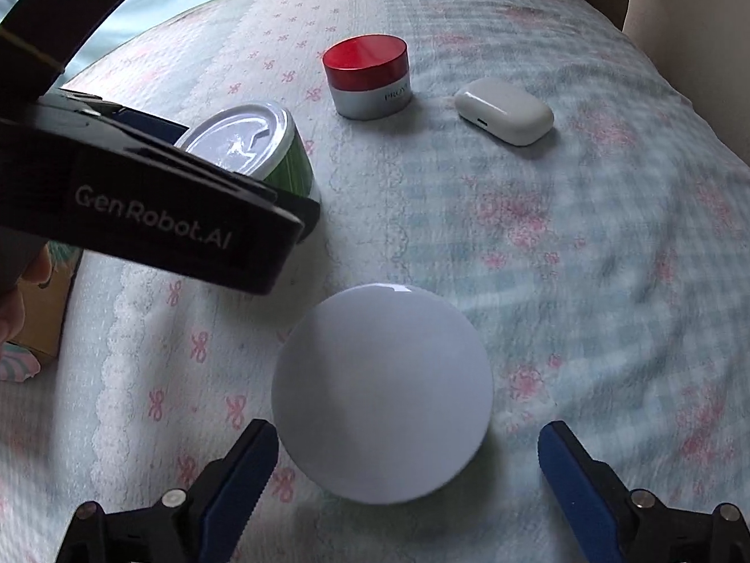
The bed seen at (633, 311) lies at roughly 14.0 cm from the camera.
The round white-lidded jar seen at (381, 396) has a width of 6.8 cm.
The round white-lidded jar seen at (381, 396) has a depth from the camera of 10.1 cm.
